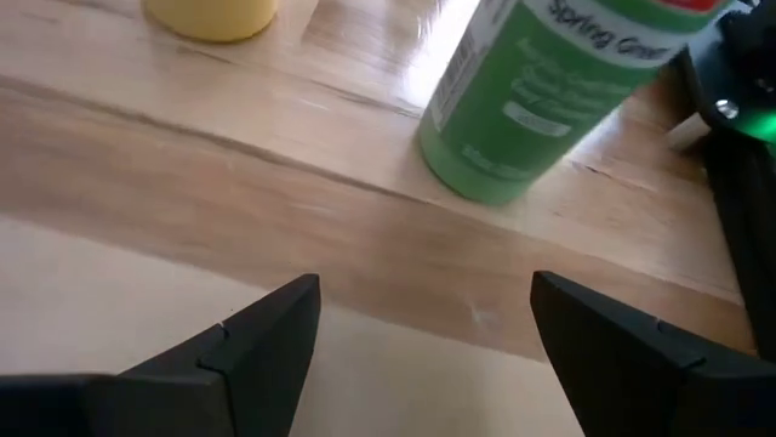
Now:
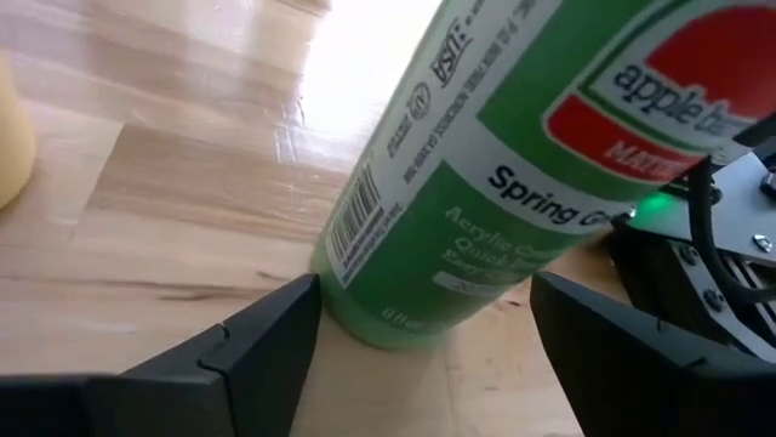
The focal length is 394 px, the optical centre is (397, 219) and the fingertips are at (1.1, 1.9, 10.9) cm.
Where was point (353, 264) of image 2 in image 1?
[447, 108]
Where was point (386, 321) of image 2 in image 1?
[464, 159]
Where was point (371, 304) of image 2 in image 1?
[455, 144]
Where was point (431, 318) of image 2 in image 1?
[502, 160]
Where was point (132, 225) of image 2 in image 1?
[324, 53]
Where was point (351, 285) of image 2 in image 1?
[443, 129]
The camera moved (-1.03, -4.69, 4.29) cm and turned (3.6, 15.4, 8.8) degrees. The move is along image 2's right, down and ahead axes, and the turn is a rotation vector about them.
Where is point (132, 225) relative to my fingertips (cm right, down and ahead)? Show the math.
Match in image 1: (324, 53)
Lens distortion: small
Without the rotation = (324, 53) rotated by (-3.6, -15.4, -8.8) degrees = (184, 89)
Shift in y = 89 - 225 = -136 px
Pixels from centre = 89 - 219 = -130 px
Depth = (focal length * move down - pixels from centre * move ahead) / shift = (394 * (-4.69) - (-130) * 4.29) / (-136) = (-1847.86 - (-557.7)) / (-136) = -1290.16 / (-136) = 9.5 cm
Right of the camera = (x - centre x) * depth / focal length = (132 - 397) * 9.5 / 394 = -6.4 cm
Down from the camera = (y - centre y) * depth / focal length = (225 - 219) * 9.5 / 394 = 0.1 cm
From the fingertips = (right, down, depth) - fingertips = (-6.4, 0.1, 9.5) - (1.1, 1.9, 10.9) = (-7.5, -1.8, -1.4) cm
Is that point where the fingertips would close? no
